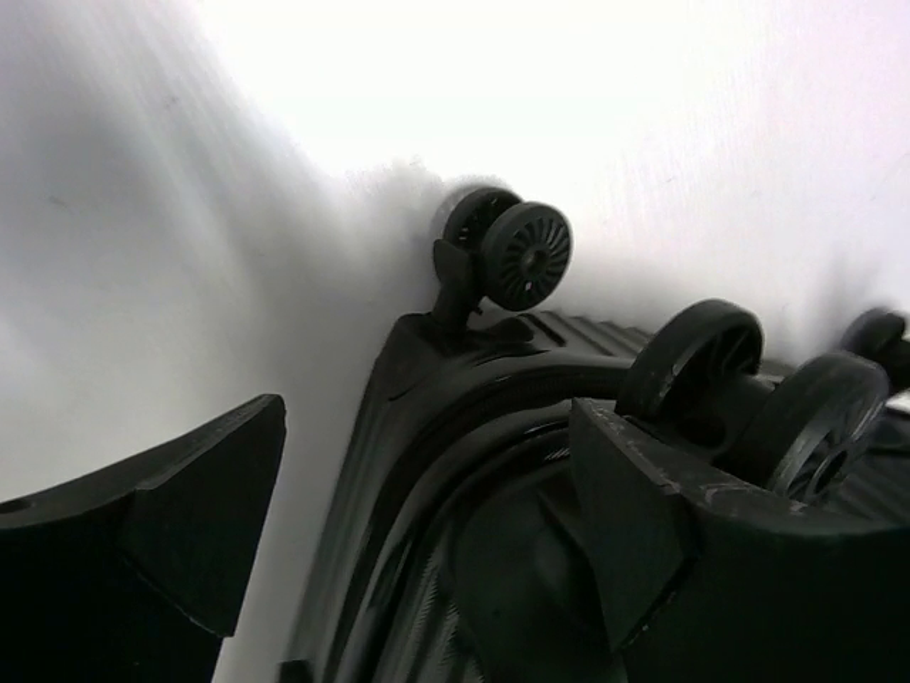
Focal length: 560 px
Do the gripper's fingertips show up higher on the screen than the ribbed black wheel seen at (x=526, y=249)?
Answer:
No.
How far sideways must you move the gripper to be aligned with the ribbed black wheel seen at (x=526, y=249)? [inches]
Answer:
1.7 inches right to line up with the ribbed black wheel seen at (x=526, y=249).
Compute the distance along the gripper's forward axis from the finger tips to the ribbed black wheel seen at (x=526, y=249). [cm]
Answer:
Looks like 11.3 centimetres.
